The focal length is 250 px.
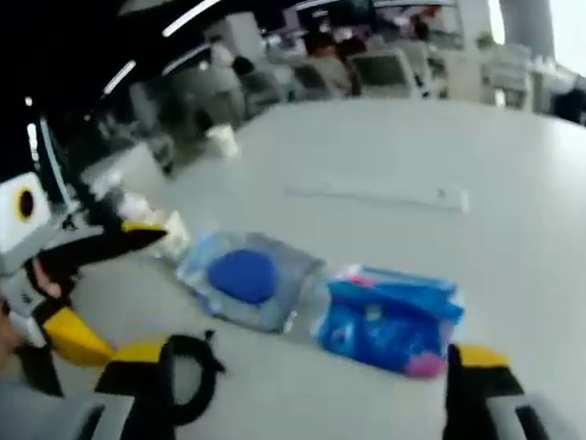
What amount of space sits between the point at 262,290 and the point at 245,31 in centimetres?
437.9

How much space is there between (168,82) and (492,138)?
198.55 inches

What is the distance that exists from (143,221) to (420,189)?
1.510 ft

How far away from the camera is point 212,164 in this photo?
0.700m

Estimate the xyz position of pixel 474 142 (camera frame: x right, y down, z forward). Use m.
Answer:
(0.391, -0.177, 0.427)

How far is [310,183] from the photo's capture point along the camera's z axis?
0.458 meters

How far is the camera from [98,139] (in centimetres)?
344.9

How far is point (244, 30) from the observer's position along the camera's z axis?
3.204 metres

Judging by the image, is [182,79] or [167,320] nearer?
[167,320]

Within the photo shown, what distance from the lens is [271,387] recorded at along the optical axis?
20.4 cm

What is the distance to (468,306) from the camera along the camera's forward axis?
20.2 centimetres

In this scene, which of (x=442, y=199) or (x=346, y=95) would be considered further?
(x=346, y=95)

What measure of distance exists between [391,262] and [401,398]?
0.518 feet

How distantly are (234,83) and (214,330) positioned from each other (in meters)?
3.310

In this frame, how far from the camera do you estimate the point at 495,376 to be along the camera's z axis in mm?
53

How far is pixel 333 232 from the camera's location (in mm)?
345

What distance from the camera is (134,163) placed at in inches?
65.57

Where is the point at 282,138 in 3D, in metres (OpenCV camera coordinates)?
(-0.031, -0.231, 0.689)

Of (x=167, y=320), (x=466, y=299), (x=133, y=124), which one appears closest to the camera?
(x=466, y=299)

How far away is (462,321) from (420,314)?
0.190 feet

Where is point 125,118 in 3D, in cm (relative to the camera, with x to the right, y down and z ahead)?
(-314.4, -193.5, 369.0)

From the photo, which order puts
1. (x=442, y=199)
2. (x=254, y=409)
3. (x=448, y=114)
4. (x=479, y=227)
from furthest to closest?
(x=448, y=114), (x=442, y=199), (x=479, y=227), (x=254, y=409)

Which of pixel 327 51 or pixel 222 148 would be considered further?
pixel 327 51
